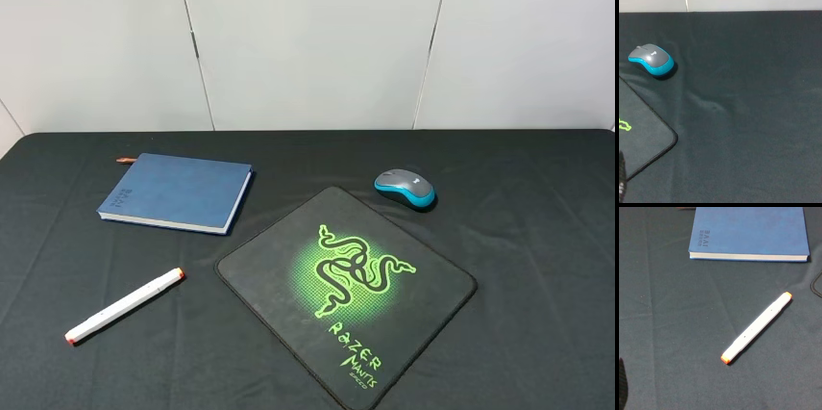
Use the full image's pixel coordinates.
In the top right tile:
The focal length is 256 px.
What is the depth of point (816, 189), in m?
0.345
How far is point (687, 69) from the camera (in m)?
0.502
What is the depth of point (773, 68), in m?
0.496
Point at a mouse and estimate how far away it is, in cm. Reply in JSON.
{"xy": [651, 59], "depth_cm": 46.4}
